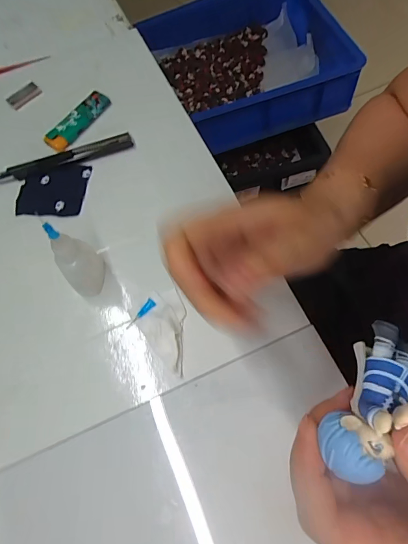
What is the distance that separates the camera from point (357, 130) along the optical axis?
1.014 feet

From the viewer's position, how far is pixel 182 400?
27.3 cm

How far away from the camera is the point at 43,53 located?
42.2cm

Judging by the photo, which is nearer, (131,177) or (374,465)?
(374,465)

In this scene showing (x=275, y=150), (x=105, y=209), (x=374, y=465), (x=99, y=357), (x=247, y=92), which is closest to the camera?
(x=374, y=465)

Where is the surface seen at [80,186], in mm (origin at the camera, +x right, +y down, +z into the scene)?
(-118, -81, 347)

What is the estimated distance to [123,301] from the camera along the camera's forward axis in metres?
0.303

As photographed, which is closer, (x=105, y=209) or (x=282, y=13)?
(x=105, y=209)

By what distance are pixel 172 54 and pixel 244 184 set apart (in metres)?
0.458

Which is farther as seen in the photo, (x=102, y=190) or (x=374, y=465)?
(x=102, y=190)

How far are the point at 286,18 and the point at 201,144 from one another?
89.9 cm

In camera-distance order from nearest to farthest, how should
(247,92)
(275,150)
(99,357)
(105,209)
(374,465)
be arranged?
(374,465)
(99,357)
(105,209)
(247,92)
(275,150)

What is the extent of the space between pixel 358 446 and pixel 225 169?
0.895 meters

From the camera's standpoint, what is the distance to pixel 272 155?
1.004m

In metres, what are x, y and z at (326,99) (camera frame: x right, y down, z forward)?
(0.274, -0.385, 0.815)

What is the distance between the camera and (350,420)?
14.2 cm

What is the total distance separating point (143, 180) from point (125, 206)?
0.033 metres

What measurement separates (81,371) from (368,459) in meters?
0.224

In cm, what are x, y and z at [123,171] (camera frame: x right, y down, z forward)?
(-7.9, -9.9, 35.9)

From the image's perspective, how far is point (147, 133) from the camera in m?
0.371

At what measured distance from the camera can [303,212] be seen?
0.199 meters

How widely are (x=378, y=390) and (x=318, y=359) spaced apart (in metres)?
0.138

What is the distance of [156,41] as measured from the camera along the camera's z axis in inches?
37.76
